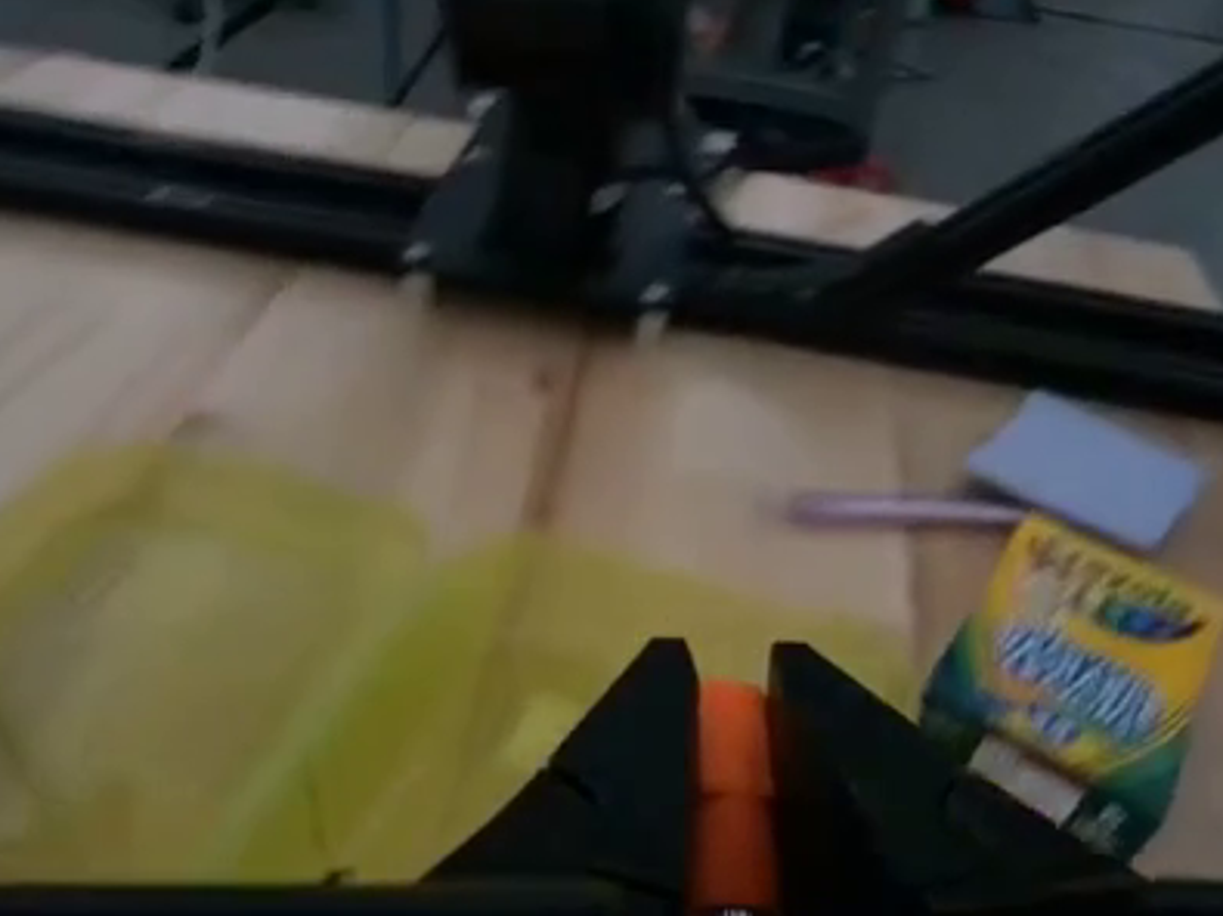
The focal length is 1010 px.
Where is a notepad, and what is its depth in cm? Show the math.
Position in the image: (1057, 459)
Endpoints: (1001, 430), (1181, 513)
Size in the image = √((1181 - 1001)² + (513 - 430)²) = 198 px
Actual size ≈ 7.5 cm
Depth = focal length · actual size / size in the image = 1010 · 7.5 / 198 = 38.3 cm
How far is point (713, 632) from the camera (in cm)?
33.4
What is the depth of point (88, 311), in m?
0.430
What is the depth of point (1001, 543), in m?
0.389
